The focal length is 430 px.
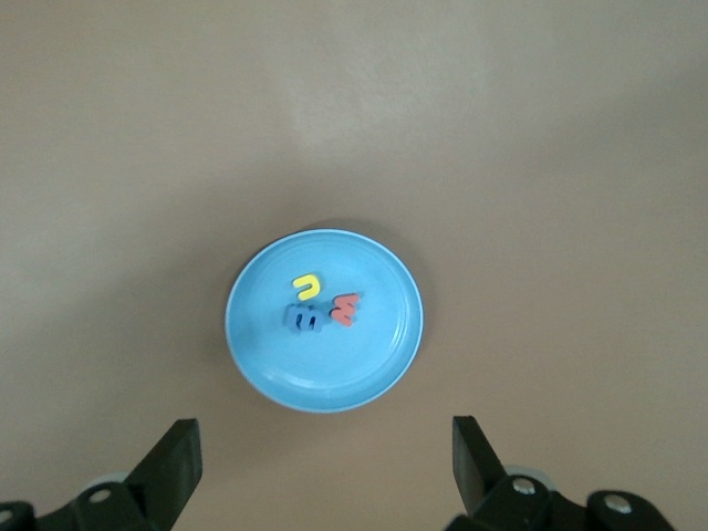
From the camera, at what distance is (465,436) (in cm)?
13.2

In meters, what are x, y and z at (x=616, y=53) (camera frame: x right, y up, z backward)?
(0.252, 0.207, -0.410)

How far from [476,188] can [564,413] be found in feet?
0.973

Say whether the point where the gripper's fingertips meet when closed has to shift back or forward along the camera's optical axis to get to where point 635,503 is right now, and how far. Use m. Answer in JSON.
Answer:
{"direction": "back", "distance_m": 0.070}

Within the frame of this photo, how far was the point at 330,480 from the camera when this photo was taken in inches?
19.94

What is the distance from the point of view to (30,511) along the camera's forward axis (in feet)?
0.322

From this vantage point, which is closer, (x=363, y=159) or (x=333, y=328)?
(x=363, y=159)

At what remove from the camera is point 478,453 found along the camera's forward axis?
0.122 meters

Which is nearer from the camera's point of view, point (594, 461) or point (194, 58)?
point (194, 58)

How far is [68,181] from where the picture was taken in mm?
397

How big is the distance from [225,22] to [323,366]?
1.130 feet

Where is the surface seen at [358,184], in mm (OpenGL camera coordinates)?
(2, 82, -422)

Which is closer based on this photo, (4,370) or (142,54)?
(142,54)

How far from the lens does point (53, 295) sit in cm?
42.2

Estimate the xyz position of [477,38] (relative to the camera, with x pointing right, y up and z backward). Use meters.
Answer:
(0.113, 0.214, -0.396)

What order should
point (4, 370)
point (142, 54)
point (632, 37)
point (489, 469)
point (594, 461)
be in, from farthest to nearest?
point (594, 461)
point (4, 370)
point (632, 37)
point (142, 54)
point (489, 469)

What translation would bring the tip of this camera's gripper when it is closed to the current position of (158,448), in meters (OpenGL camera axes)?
(-0.048, 0.006, 0.038)

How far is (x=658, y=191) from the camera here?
45.0 centimetres

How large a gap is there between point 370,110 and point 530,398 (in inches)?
14.65

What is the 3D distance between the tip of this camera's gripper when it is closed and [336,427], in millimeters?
348

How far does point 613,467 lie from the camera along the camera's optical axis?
1.770 feet

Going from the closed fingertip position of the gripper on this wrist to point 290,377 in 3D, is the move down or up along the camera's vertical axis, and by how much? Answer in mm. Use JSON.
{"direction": "down", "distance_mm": 58}

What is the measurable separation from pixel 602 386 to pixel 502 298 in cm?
17.7

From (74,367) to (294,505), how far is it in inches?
11.54

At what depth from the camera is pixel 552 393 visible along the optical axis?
19.77 inches

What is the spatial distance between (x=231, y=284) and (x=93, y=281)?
0.135m

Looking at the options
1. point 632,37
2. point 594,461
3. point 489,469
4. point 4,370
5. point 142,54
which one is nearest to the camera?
point 489,469
